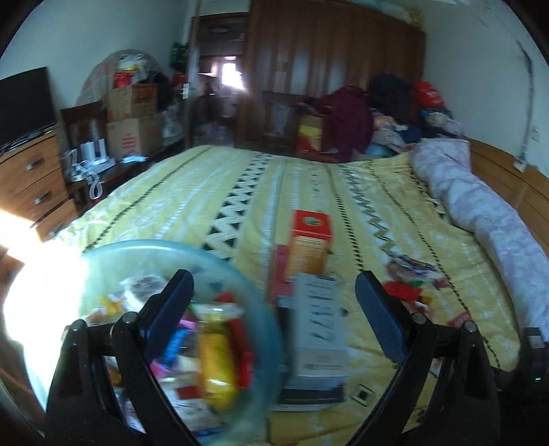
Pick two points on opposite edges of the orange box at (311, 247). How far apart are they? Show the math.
Actual span ≈ 7.3 cm
Edge pixels: (289, 243), (328, 250)
Apparent span = √((328 − 289)² + (250 − 243)²) = 40 px
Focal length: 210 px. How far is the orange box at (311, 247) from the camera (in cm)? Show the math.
Distance = focal length × actual span ÷ apparent span = 210 × 7.3 ÷ 40 = 38.3 cm
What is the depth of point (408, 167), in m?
1.158
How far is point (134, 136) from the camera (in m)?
1.226
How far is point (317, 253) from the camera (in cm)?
37.9
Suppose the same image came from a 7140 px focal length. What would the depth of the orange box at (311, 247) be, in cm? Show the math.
Distance = focal length × actual span ÷ apparent span = 7140 × 7.3 ÷ 40 = 1303.0 cm
